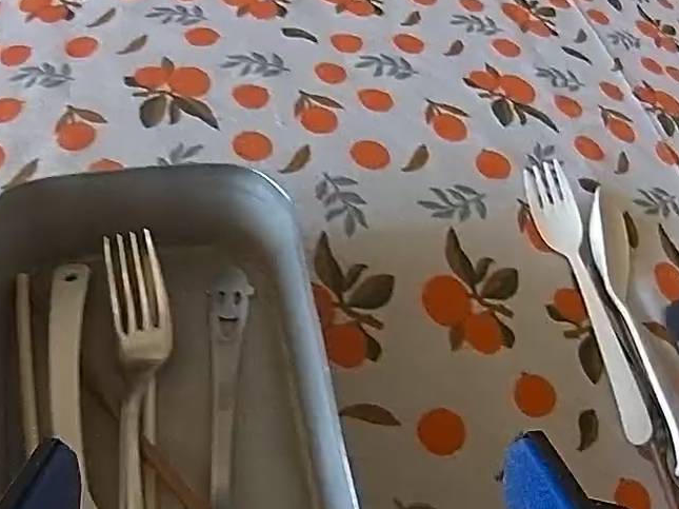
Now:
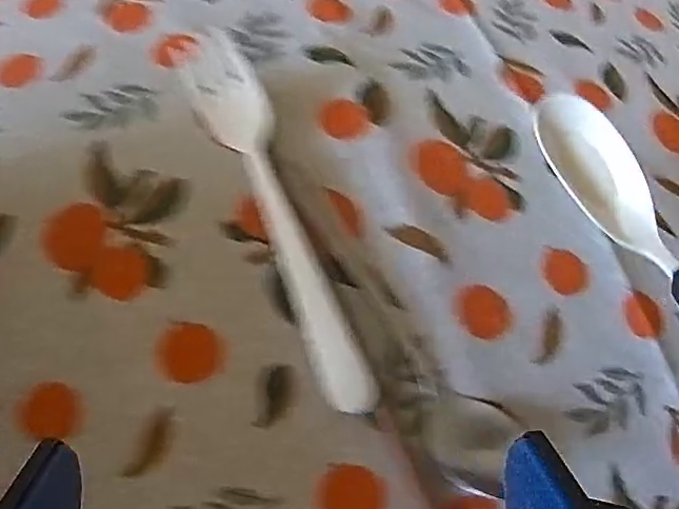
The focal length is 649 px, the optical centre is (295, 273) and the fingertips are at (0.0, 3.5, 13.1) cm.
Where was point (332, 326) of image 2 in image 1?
[630, 385]
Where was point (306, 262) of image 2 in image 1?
[615, 339]
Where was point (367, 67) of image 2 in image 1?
[620, 201]
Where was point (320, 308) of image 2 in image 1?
[623, 371]
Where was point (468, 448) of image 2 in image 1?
out of view
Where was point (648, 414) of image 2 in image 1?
out of view
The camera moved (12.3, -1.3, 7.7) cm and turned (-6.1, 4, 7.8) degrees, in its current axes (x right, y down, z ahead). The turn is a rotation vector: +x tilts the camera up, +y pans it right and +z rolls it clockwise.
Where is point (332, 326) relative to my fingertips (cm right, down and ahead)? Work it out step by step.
In image 1: (630, 385)
Lens distortion: too large to triangulate
Depth by eye: about 20.1 cm
Right of the camera = (x - centre x) * depth / focal length = (332 - 295) * 20.1 / 649 = 1.1 cm
Down from the camera = (y - centre y) * depth / focal length = (326 - 273) * 20.1 / 649 = 1.6 cm
Offset = (right, down, depth) - fingertips = (1.1, 1.6, 20.1) - (0.0, 3.5, 13.1) = (1.1, -1.9, 7.0) cm
If I closed now, would that point be between the fingertips? no
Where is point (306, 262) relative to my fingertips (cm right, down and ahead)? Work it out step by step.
In image 1: (615, 339)
Lens distortion: too large to triangulate
Depth by eye: about 21.0 cm
Right of the camera = (x - centre x) * depth / focal length = (306 - 295) * 21.0 / 649 = 0.4 cm
Down from the camera = (y - centre y) * depth / focal length = (262 - 273) * 21.0 / 649 = -0.4 cm
Offset = (right, down, depth) - fingertips = (0.4, -0.4, 21.0) - (0.0, 3.5, 13.1) = (0.4, -3.9, 7.9) cm
If I closed now, would that point be between the fingertips? no
